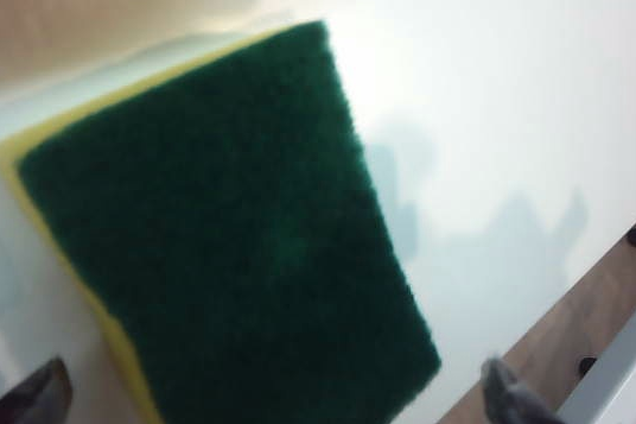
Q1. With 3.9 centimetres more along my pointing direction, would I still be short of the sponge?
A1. No

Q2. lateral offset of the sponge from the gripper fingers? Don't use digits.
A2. Left by one centimetre

